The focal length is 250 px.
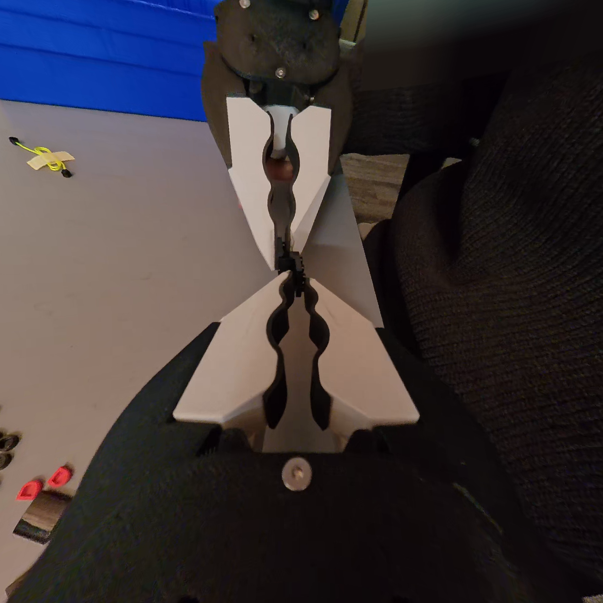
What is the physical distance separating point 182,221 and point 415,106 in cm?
26.4

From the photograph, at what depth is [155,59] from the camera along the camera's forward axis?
0.271 m

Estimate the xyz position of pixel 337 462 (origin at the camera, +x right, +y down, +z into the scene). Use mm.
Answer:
(7, 33, 52)

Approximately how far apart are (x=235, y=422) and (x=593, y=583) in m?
0.227

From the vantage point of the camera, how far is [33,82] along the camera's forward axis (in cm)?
26.9

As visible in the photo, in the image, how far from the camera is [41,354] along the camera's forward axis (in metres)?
0.161

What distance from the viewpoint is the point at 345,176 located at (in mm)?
1630

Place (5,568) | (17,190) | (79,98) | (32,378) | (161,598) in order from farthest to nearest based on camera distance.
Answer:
1. (79,98)
2. (17,190)
3. (32,378)
4. (5,568)
5. (161,598)

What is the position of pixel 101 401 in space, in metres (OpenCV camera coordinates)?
(-0.122, 0.061, 0.154)

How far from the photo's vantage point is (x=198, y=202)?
25.9cm

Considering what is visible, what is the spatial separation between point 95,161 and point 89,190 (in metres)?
0.045

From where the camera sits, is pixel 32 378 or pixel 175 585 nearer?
pixel 175 585

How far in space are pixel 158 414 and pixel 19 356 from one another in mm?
167

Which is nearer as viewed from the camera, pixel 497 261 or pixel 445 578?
pixel 445 578

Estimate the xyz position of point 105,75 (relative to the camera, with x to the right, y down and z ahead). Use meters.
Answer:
(-0.213, -0.246, 0.275)

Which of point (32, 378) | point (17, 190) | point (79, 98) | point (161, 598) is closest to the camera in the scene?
point (161, 598)

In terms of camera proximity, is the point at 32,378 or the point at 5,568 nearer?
the point at 5,568

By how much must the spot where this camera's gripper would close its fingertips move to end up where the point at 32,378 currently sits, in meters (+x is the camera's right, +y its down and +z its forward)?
(-0.163, 0.061, 0.000)

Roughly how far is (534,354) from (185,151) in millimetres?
376

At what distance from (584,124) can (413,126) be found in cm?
16.2

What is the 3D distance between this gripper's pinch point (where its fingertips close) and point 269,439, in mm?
105

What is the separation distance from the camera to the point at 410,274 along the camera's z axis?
0.710 ft

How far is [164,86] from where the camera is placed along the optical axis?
294mm

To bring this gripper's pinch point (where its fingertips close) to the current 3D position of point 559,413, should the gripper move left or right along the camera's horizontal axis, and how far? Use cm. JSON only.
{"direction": "right", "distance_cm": 14.2}

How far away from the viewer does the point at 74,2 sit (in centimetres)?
22.6

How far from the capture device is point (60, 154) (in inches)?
9.91

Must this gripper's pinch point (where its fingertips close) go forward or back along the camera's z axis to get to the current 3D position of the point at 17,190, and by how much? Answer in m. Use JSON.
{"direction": "forward", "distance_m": 0.069}
